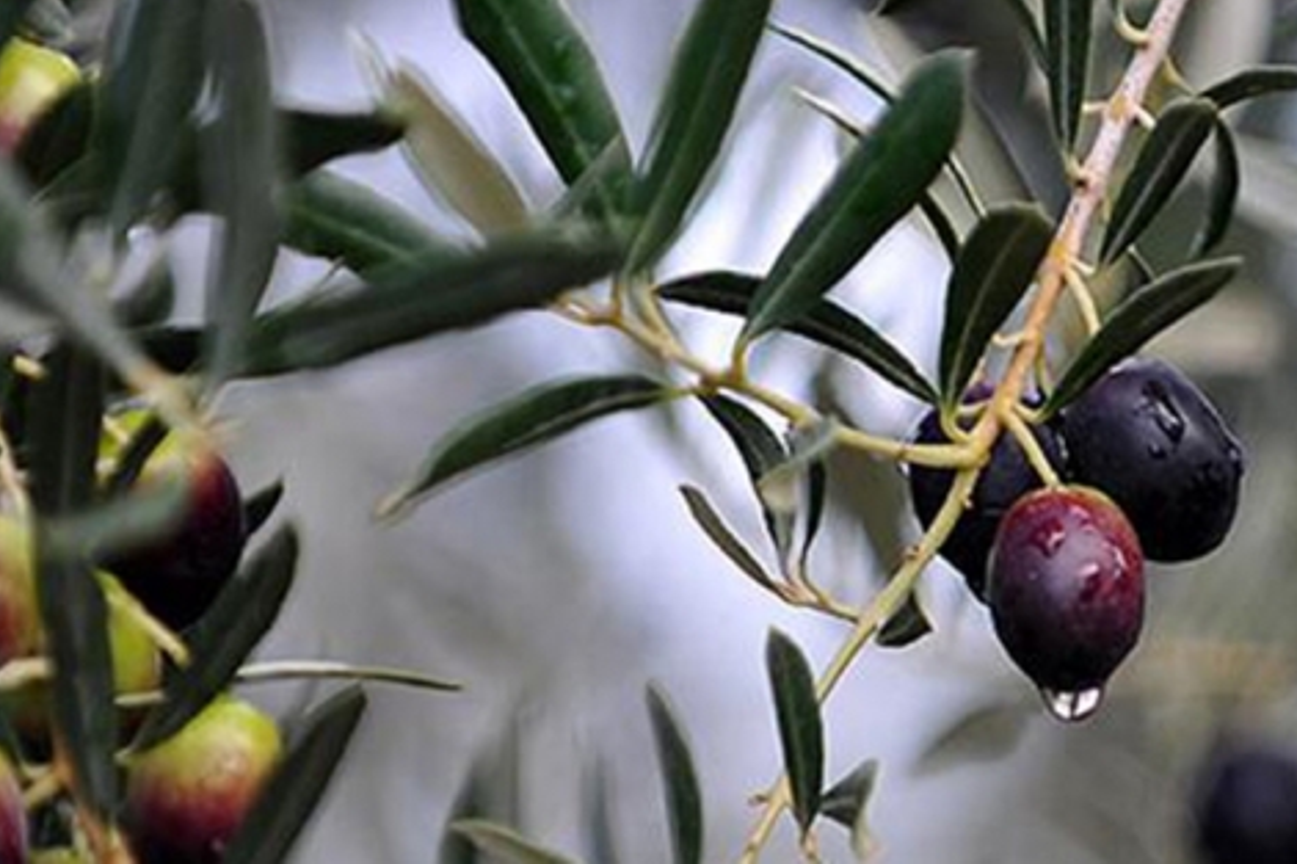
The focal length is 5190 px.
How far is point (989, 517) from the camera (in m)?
0.54
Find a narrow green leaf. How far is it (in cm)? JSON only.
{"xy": [710, 73], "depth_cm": 50.3}
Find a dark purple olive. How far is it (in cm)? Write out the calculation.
Position in the image: (1157, 456)
Edges: (1102, 379), (1221, 542)
Span in the image = √((1221 − 1102)² + (542 − 379)²) = 202 px
Real span ≈ 2.1 cm
Depth = focal length × real span ÷ span in the image = 5190 × 2.1 ÷ 202 = 54.0 cm
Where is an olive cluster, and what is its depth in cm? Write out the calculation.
Position in the image: (1088, 520)
Edges: (1000, 641), (1193, 385)
Span in the image = √((1193 − 1000)² + (641 − 385)²) = 321 px
Real span ≈ 3.3 cm
Depth = focal length × real span ÷ span in the image = 5190 × 3.3 ÷ 321 = 53.4 cm
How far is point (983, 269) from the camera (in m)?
0.51
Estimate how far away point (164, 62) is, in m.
0.46
